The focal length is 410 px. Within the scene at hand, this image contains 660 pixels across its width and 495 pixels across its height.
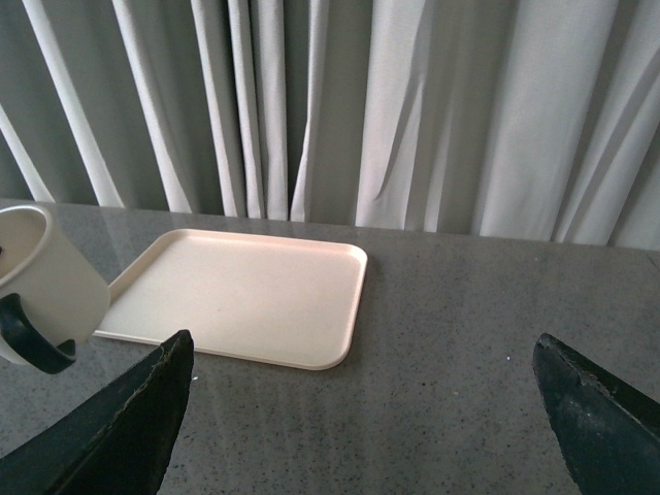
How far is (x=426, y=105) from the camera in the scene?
1.671 ft

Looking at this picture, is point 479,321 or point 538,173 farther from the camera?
point 538,173

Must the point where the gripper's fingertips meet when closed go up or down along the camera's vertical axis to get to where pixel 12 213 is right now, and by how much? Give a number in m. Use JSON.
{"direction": "up", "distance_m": 0.049}

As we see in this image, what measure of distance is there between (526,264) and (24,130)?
0.809 m

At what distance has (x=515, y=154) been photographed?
540mm

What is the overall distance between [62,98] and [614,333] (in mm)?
800

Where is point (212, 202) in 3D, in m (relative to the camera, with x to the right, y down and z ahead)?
(-0.202, -0.085, 0.705)

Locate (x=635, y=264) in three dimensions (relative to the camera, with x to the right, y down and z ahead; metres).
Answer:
(0.424, 0.017, 0.564)

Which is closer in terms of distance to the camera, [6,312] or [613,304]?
[6,312]

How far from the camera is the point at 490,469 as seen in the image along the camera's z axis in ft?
1.051

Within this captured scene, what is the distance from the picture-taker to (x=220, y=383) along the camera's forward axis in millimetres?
393

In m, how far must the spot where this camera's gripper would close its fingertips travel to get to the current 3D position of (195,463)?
0.292

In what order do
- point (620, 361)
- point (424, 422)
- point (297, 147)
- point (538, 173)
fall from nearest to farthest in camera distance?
point (424, 422) < point (620, 361) < point (538, 173) < point (297, 147)

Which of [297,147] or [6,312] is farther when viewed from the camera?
[297,147]

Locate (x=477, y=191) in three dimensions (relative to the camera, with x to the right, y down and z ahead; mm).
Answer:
(218, -90, 605)

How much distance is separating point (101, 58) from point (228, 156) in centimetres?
23.2

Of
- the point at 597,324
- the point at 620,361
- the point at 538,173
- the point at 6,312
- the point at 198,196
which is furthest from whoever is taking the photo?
the point at 198,196

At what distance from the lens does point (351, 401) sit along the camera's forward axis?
376 mm

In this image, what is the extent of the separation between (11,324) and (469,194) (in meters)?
0.557

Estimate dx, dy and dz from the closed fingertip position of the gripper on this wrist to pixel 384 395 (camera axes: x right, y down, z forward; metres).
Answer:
(0.042, 0.111, 0.281)

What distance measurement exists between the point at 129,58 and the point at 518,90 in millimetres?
512

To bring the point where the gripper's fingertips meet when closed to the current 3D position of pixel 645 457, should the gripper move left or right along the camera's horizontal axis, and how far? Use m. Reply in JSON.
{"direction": "right", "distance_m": 0.045}

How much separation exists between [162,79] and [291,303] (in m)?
0.372

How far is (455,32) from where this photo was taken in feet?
1.556

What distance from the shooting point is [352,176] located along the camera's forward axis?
627mm

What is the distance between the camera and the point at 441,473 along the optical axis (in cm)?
31.8

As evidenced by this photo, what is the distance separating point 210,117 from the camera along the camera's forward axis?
58.8cm
